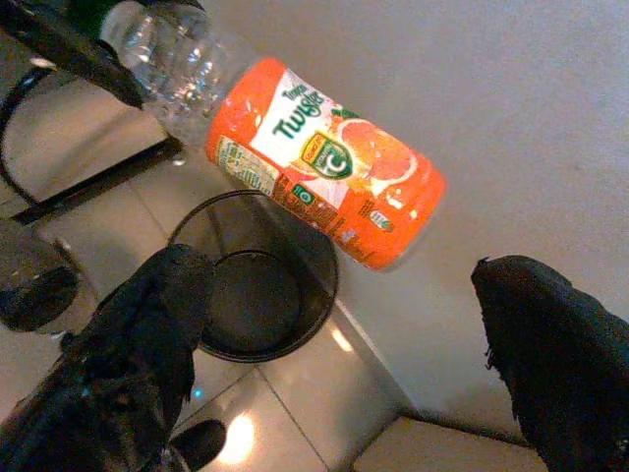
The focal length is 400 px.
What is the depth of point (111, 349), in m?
0.061
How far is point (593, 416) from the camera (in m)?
0.062
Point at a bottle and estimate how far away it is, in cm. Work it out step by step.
Pixel: (355, 182)
Edge pixels: (229, 172), (294, 75)
Span in the image = √((294 − 229)² + (172 − 75)²) = 117 px
Actual span ≈ 4.5 cm
Depth = focal length × actual span / span in the image = 400 × 4.5 / 117 = 15.4 cm
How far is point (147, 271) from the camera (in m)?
0.081
